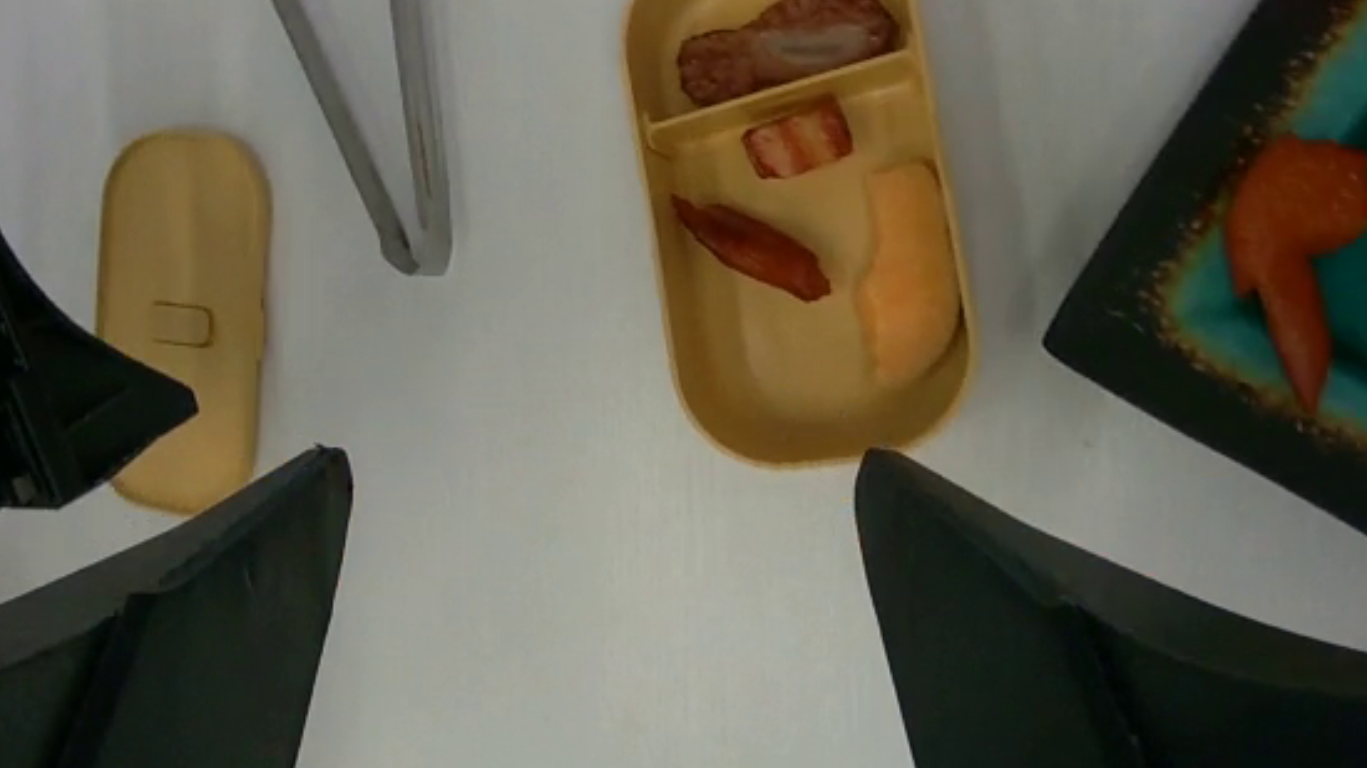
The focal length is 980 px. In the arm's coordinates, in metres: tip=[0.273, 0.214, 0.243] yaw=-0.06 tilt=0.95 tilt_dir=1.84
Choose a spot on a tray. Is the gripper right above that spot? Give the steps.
Tray: pixel (769, 369)
Spot straight below the gripper: (862, 404)
Error right in the image ~ -0.035 m
Error up in the image ~ 0.013 m
Image right, in the arm's axes = (cos(yaw), sin(yaw)) = (cos(-0.06), sin(-0.06)) = (0.998, -0.060)
Image up, in the arm's axes = (-sin(yaw), cos(yaw)) = (0.060, 0.998)
Move = error right * image right + error up * image up = -0.035 * (0.998, -0.060) + 0.013 * (0.060, 0.998) = (-0.034, 0.015) m
Goal = tip + move = (0.273, 0.214) + (-0.034, 0.015) = (0.239, 0.229) m
Distance to move = sqrt((-0.034)**2 + 0.015**2) = 0.037 m
Lined up (within 0.02 m)? 0.037 >= 0.02, so no
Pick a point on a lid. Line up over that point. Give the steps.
Lid: pixel (185, 237)
Spot straight below the gripper: (862, 404)
Error right in the image ~ -0.322 m
Error up in the image ~ 0.079 m
Image right, in the arm's axes = (cos(yaw), sin(yaw)) = (cos(-0.06), sin(-0.06)) = (0.998, -0.060)
Image up, in the arm's axes = (-sin(yaw), cos(yaw)) = (0.060, 0.998)
Move = error right * image right + error up * image up = -0.322 * (0.998, -0.060) + 0.079 * (0.060, 0.998) = (-0.317, 0.098) m
Goal = tip + move = (0.273, 0.214) + (-0.317, 0.098) = (-0.044, 0.312) m
Distance to move = sqrt((-0.317)**2 + 0.098**2) = 0.332 m
Already lined up (within 0.02 m)? 0.332 >= 0.02, so no
